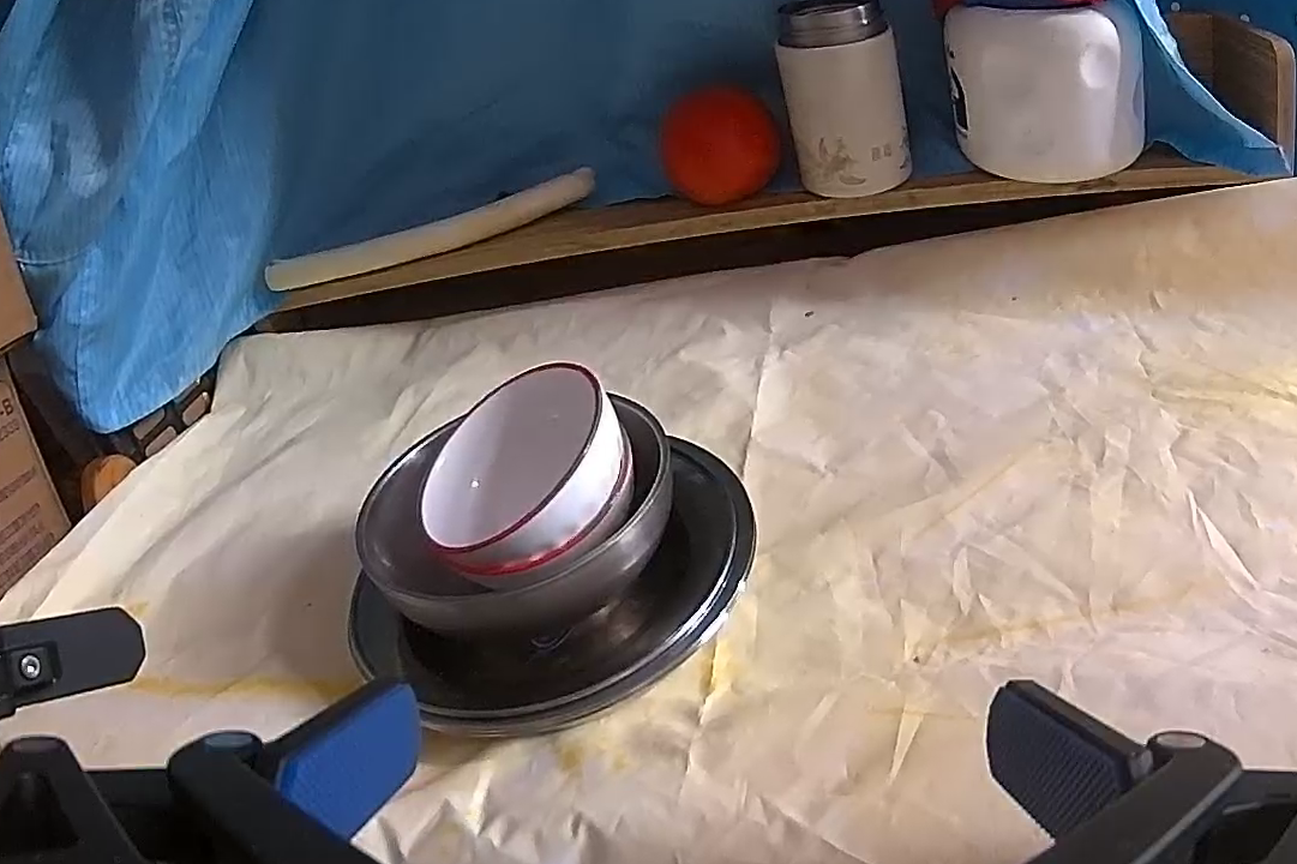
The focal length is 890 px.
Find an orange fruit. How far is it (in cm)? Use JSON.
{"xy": [715, 139], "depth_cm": 47.7}
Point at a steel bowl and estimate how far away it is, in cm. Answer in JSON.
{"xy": [428, 594], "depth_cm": 29.8}
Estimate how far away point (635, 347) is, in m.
0.521
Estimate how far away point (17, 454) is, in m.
0.417
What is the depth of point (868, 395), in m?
0.430
